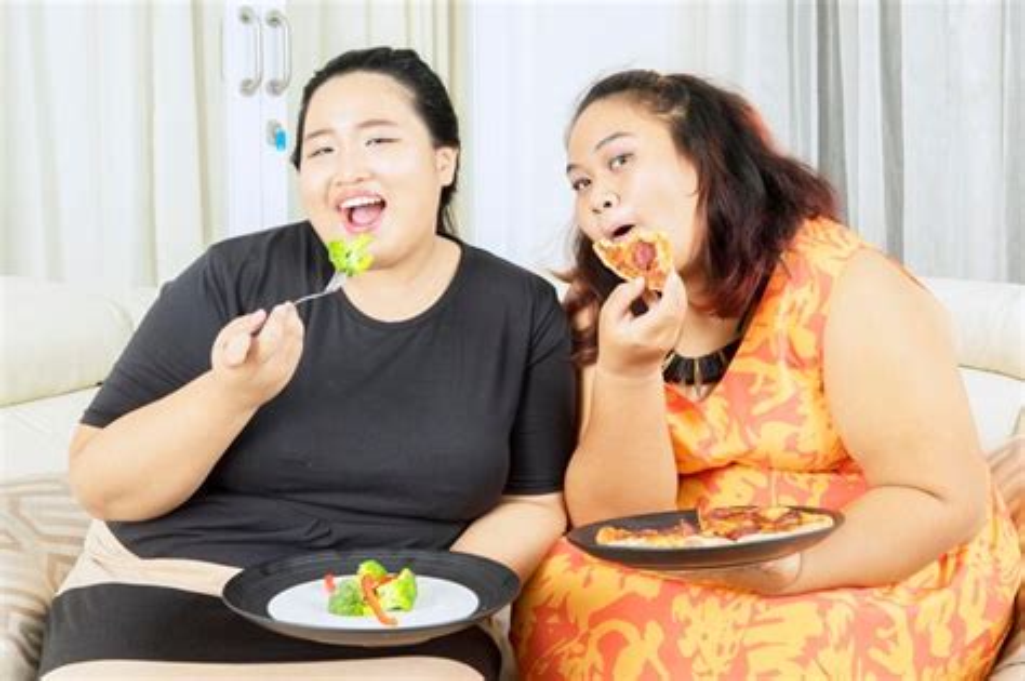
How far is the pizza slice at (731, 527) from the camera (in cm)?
156.3
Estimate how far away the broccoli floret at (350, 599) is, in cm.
152.5
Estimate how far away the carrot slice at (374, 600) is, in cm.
152.1
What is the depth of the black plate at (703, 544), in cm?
146.2
